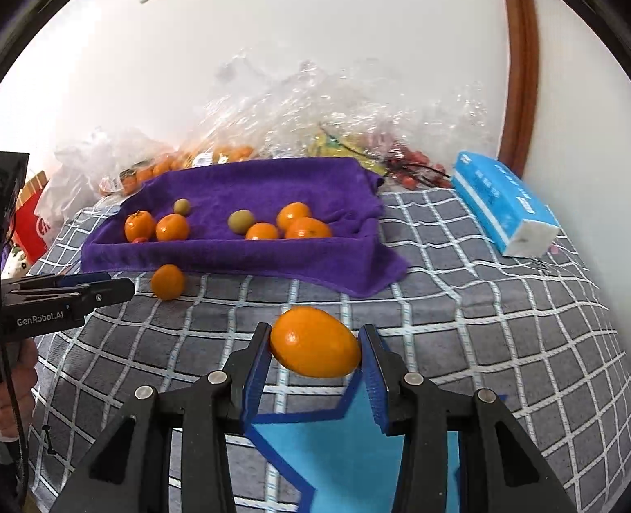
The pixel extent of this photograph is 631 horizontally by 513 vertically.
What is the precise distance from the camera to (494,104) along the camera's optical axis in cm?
37.5

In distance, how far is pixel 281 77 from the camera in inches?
15.38

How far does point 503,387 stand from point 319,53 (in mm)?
547

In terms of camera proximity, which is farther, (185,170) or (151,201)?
(185,170)

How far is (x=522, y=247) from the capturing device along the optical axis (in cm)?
21.0

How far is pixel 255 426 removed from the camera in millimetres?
119

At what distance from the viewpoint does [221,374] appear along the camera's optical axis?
0.240 ft

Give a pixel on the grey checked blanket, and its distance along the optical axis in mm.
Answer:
[474, 315], 158 mm

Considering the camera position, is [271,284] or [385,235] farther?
[385,235]

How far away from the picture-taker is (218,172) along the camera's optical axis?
0.364 metres

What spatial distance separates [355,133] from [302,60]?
0.664 feet

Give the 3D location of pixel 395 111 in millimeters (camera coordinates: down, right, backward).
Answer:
(-218, 119, -319)

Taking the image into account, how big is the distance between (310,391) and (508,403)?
135 mm

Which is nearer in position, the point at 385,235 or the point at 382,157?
the point at 385,235

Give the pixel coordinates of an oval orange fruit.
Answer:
(314, 342)

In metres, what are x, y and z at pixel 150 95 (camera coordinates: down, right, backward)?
(-0.374, -0.376, -0.395)

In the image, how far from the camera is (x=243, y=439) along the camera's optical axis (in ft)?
0.364

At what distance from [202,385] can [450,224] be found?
289 millimetres

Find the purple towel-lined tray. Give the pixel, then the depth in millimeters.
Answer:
(249, 254), 204 millimeters

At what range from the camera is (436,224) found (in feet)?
0.887
